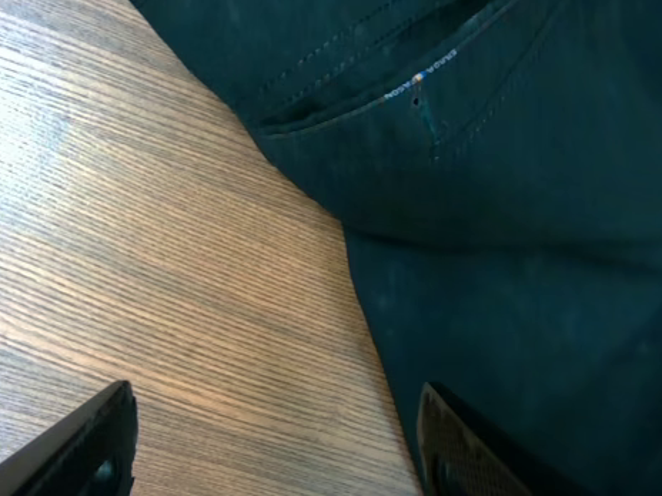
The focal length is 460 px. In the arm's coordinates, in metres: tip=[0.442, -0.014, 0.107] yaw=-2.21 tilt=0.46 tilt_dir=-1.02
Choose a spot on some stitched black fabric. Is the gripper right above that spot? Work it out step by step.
Stitched black fabric: pixel (538, 197)
Going straight down, the gripper lands at: (233, 306)
Error right in the picture ≈ 0.101 m
Error up in the picture ≈ 0.047 m
Picture right, in the arm's axes = (cos(yaw), sin(yaw)) = (cos(-2.21), sin(-2.21)) = (-0.597, -0.803)
Picture up, in the arm's axes = (-sin(yaw), cos(yaw)) = (0.803, -0.597)
Move = error right · picture right + error up · picture up = 0.101 · (-0.597, -0.803) + 0.047 · (0.803, -0.597) = (-0.023, -0.109) m
Target = tip + move = (0.442, -0.014) + (-0.023, -0.109) = (0.419, -0.123) m
Length of the move = √((-0.023)² + (-0.109)²) = 0.111 m
Lined up (within 0.02 m)? 0.111 ≥ 0.02, so no
